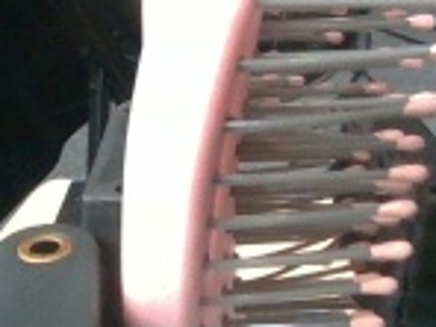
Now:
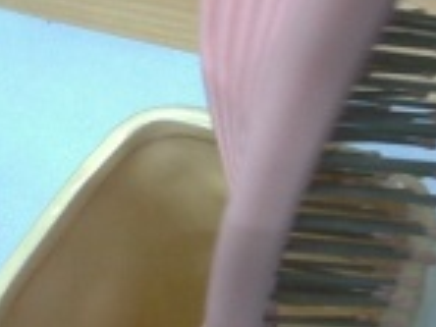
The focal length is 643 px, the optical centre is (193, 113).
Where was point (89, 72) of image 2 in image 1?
hidden
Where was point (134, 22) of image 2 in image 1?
hidden
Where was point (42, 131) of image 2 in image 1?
out of view
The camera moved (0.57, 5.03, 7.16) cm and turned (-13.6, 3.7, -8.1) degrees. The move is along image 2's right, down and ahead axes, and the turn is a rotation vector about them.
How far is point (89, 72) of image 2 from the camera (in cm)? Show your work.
Same point in image 1: hidden, so can't triangulate
Estimated depth ≈ 35.5 cm
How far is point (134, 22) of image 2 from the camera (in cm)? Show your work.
Same point in image 1: hidden, so can't triangulate
Estimated depth ≈ 40.7 cm
